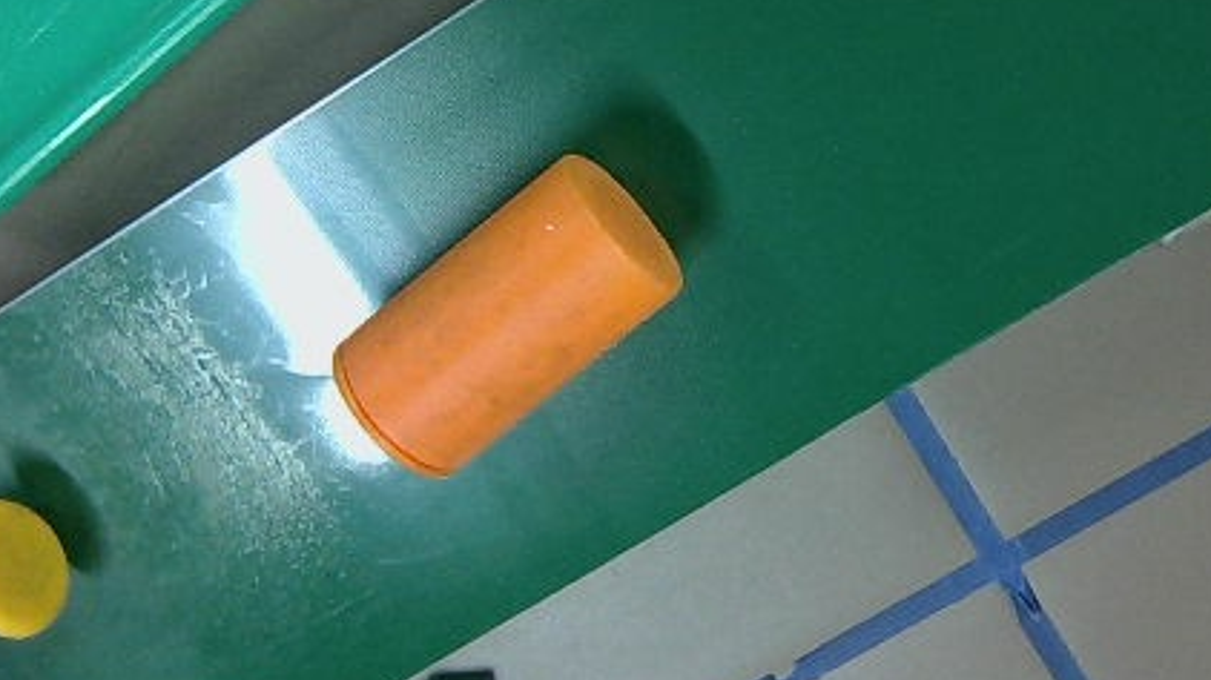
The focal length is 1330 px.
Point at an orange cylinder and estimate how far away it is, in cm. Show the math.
Pixel: (566, 268)
Endpoints: (366, 430), (639, 210)
Span in pixels = sqrt((639 - 366)**2 + (430 - 210)**2) = 351 px
Real span ~ 9.1 cm
Distance from the camera = focal length * real span / span in pixels = 1330 * 9.1 / 351 = 34.5 cm
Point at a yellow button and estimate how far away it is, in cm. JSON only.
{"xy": [4, 555], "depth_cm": 36.4}
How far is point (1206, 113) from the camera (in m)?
0.352
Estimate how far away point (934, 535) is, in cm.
45.1
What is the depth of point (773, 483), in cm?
44.7
